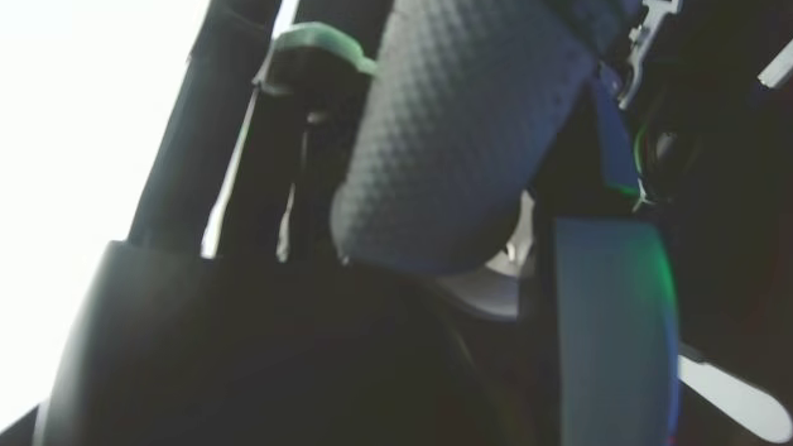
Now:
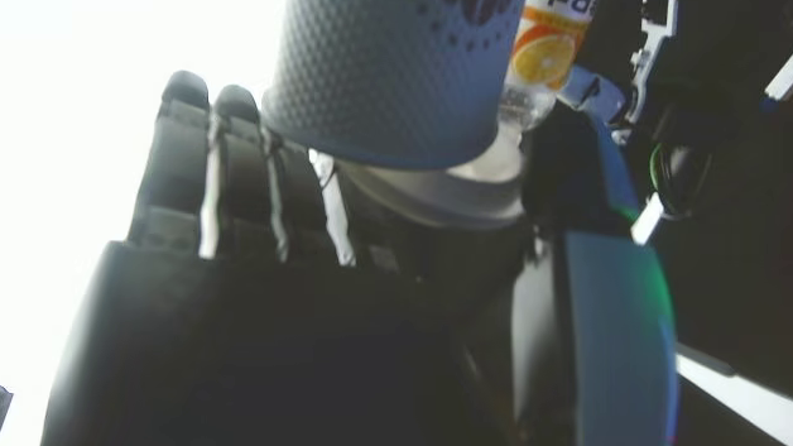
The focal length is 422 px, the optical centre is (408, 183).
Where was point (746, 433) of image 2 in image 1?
[715, 420]
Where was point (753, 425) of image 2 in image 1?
[722, 412]
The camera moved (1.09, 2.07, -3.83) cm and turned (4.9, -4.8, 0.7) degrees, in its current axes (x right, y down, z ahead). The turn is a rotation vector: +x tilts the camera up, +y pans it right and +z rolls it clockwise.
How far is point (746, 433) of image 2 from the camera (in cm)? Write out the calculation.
Match in image 1: (715, 420)
Lens distortion: too large to triangulate
Depth ≈ 40.0 cm
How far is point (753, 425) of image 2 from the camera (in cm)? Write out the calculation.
Match in image 1: (722, 412)
Lens distortion: too large to triangulate
Depth ≈ 40.1 cm
